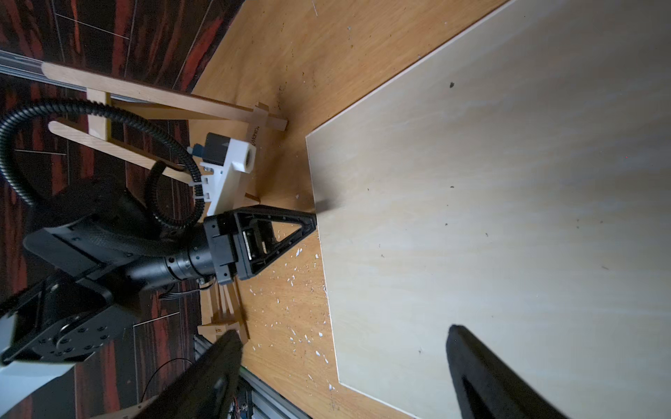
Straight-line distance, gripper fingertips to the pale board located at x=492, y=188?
15.4 centimeters
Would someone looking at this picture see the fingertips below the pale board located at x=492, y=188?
yes
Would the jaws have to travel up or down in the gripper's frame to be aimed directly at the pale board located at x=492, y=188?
up
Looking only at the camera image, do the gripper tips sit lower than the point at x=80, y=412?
no
